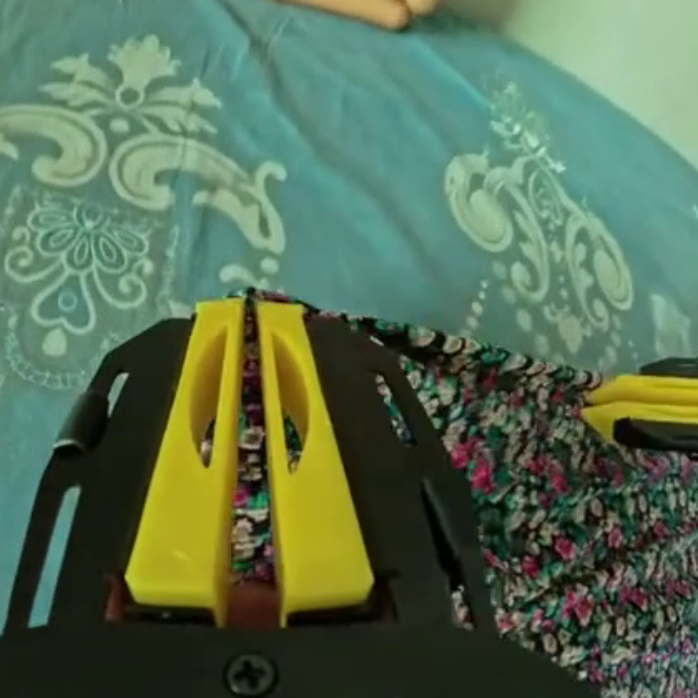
<question>What is the true 3D distance from the point at (574,57) to the point at (83,73)? Answer in a sentence.</question>
<answer>A straight line from the point at (574,57) to the point at (83,73) would be 28.0 inches long.</answer>
<question>Tell me the distance between the camera and the point at (10,265). Answer in a sentence.</question>
<answer>The point at (10,265) has a depth from the camera of 9.2 inches.</answer>
<question>What depth would a depth sensor at the camera report for the point at (150,160)? Answer in a sentence.</question>
<answer>In camera coordinates, the point at (150,160) has a depth of 11.7 inches.</answer>
<question>Distance, the point at (10,265) to the point at (157,233)? Answer in a sentence.</question>
<answer>As the crow flies, the point at (10,265) to the point at (157,233) is 3.9 inches.</answer>
<question>Are the camera and the point at (446,286) less than 20 inches apart? True or false?</question>
<answer>true</answer>
<question>Find the difference in distance from the camera, the point at (311,205) versus the point at (157,233). Answer in a sentence.</question>
<answer>How much farther the point at (311,205) is than the point at (157,233) from the camera: 2.3 inches.</answer>
<question>Report the depth value at the point at (83,73). Answer in a sentence.</question>
<answer>The picture puts the point at (83,73) at a depth of 11.5 inches.</answer>
<question>Please tell me the depth of the point at (574,57) as seen from the camera. Answer in a sentence.</question>
<answer>In this image, the depth of the point at (574,57) is roughly 24.6 inches.</answer>
